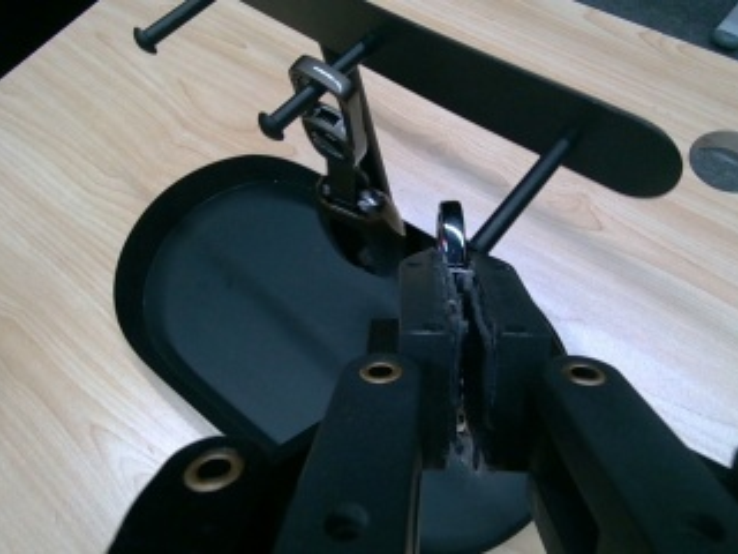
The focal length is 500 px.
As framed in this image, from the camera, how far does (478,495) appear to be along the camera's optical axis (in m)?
0.257

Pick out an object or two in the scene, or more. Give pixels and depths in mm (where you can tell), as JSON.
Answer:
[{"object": "metal keychain", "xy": [342, 139], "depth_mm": 164}, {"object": "horizontal bar", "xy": [570, 118], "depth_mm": 112}, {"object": "silver metal ring", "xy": [450, 225]}]

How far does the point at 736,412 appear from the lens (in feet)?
0.821

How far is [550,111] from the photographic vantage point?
0.115 metres

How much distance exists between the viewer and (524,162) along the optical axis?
0.338m

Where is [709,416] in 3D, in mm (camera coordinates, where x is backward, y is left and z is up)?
(-252, -182, -75)

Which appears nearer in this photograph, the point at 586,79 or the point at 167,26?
the point at 167,26

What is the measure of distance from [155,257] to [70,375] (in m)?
0.091

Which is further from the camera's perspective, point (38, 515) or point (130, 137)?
point (130, 137)

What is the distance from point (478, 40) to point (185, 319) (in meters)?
0.303

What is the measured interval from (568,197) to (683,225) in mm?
73

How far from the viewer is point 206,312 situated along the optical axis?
334 millimetres

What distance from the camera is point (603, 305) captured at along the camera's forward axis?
0.943ft

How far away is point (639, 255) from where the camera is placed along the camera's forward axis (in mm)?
296

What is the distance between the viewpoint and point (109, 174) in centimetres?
40.3

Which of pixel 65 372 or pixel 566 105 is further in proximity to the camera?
pixel 65 372

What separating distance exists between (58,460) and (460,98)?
1.043 feet

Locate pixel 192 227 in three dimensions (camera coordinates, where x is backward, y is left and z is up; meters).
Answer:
(-0.364, 0.123, 0.035)
